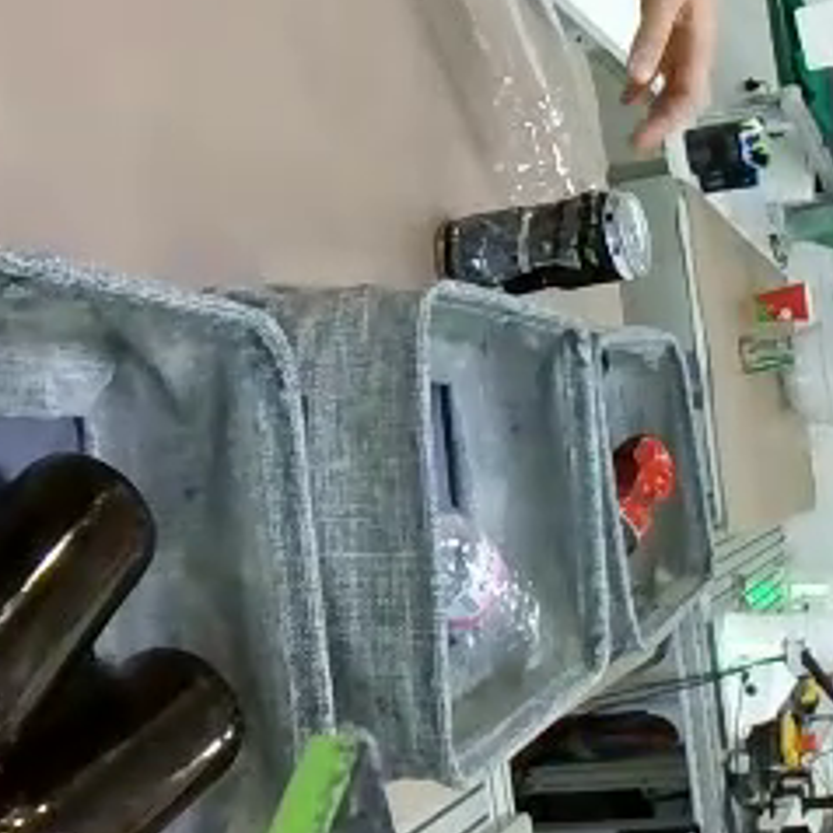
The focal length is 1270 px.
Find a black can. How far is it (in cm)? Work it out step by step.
Pixel: (572, 243)
Endpoints: (438, 260), (646, 230)
Apparent span = √((646 - 438)² + (260 - 230)²) = 210 px
Actual span ≈ 13.5 cm
Distance from the camera = focal length · actual span / apparent span = 1270 · 13.5 / 210 = 81.6 cm
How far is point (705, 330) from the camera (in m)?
2.11
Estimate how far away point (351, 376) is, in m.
0.52
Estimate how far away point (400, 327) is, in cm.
51.6
